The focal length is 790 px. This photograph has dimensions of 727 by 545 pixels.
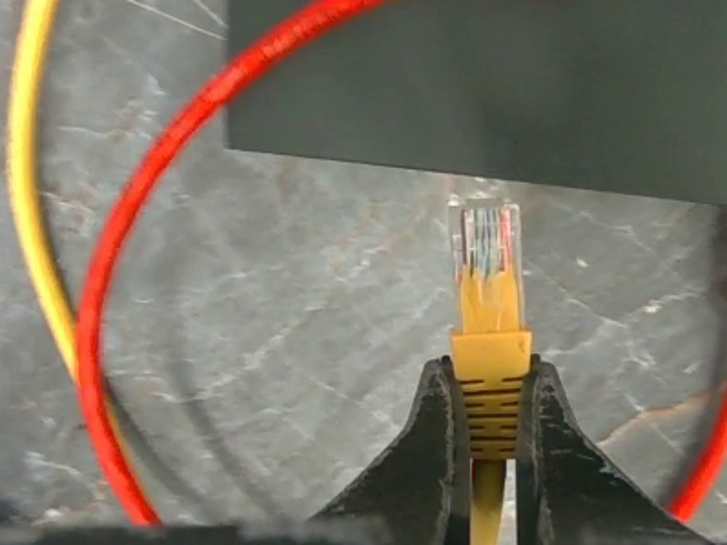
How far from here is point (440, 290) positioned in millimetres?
213

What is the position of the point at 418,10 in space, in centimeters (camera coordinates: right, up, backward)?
(1.2, 5.7, -17.2)

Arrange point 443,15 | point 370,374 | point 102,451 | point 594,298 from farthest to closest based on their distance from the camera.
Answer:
point 102,451 > point 370,374 > point 594,298 > point 443,15

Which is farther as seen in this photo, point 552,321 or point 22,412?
point 22,412

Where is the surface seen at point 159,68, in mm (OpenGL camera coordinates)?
(-52, 54, -221)

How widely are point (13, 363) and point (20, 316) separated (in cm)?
1.6

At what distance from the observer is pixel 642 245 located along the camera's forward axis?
0.194 m

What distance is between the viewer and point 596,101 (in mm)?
165

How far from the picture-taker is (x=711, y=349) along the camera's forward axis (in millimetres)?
195

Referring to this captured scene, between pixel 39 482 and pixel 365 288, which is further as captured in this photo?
pixel 39 482

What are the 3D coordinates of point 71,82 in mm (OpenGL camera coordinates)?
(-76, 51, -229)

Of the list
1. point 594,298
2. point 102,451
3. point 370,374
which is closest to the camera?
point 594,298

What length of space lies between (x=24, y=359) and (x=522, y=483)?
0.207 meters

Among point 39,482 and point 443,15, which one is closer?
point 443,15

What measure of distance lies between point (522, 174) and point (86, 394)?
14.7 cm

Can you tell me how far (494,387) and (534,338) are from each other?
0.289 feet

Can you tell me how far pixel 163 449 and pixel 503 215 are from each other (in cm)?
16.2

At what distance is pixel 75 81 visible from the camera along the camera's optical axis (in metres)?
0.229

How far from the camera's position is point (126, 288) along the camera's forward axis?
9.49 inches

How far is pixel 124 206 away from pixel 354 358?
0.074 metres

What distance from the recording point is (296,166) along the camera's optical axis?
21.6 cm

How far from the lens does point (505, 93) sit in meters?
0.170

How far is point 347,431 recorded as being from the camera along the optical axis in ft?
0.764
